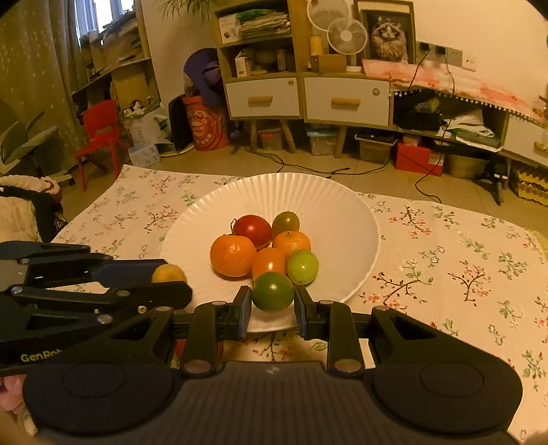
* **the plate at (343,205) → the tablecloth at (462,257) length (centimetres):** 15.1
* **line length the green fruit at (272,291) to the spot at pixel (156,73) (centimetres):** 198.6
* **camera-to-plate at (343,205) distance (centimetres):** 26.5
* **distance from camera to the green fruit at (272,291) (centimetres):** 14.0
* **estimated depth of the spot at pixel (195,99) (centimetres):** 123.5
